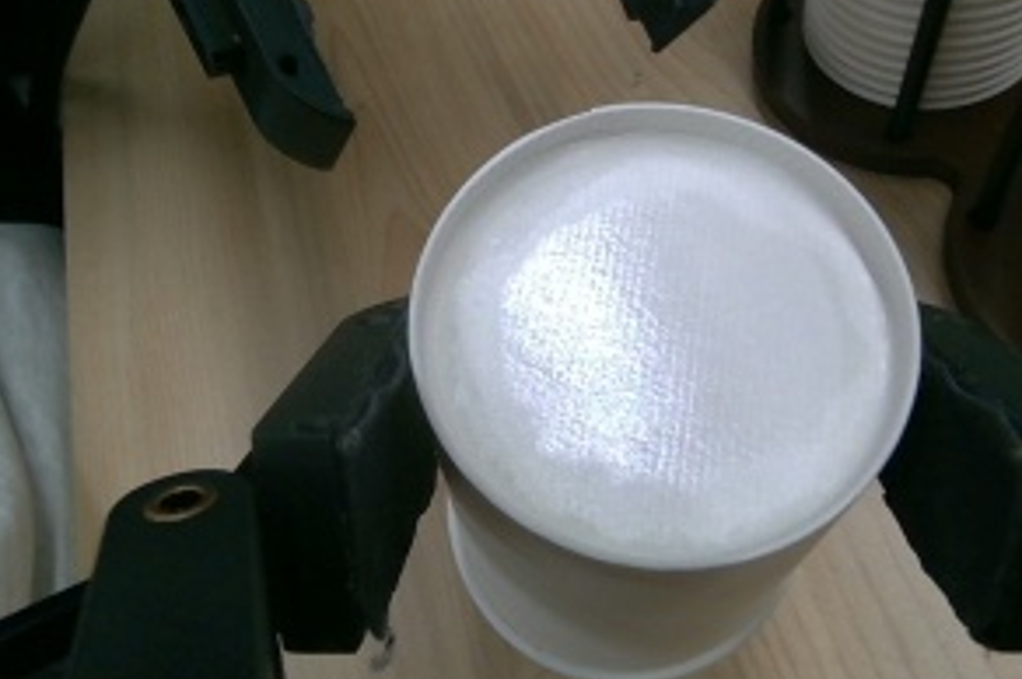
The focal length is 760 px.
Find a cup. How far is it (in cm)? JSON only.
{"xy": [659, 348], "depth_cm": 8.3}
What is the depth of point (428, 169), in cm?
27.6
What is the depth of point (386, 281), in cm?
25.6
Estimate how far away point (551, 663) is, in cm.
10.9
